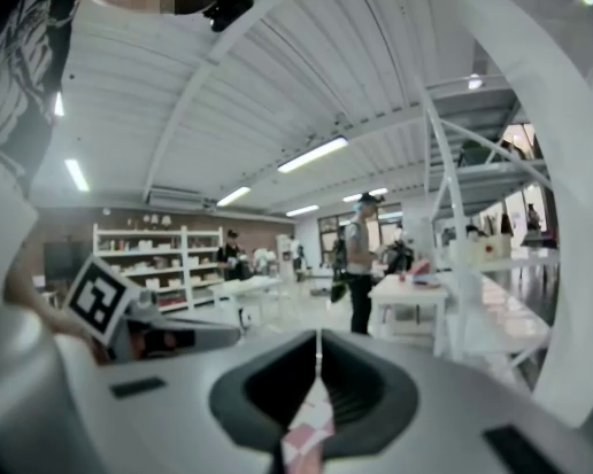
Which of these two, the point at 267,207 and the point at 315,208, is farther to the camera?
the point at 267,207

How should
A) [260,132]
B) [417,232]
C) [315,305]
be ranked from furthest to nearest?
[417,232]
[315,305]
[260,132]

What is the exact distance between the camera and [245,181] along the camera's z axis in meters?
3.790

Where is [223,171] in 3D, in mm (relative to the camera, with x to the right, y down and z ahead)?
(-1520, -1349, 3366)

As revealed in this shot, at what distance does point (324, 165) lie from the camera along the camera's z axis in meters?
3.511

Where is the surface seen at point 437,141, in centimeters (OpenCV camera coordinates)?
(100.1, -71.9, 91.9)

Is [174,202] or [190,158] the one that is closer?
[190,158]

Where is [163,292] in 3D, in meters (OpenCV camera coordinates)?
(-3.228, 1.277, 3.558)

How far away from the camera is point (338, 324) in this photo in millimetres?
2338

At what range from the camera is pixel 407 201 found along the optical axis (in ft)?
14.888

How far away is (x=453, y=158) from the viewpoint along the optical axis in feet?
3.587

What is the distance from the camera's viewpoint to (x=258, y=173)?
354.2 centimetres

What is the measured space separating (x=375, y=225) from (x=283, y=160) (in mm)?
3509

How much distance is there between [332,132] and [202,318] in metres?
4.056

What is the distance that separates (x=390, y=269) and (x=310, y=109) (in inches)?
112.78

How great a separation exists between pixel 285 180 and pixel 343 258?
9.869ft

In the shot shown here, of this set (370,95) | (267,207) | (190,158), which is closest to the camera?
(370,95)

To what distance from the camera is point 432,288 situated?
42.18 inches

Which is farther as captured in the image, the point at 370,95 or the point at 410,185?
the point at 410,185

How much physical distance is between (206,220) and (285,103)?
12.956 ft

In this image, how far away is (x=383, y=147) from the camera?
9.094ft

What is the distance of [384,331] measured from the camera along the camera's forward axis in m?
1.856

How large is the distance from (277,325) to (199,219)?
144.28 inches
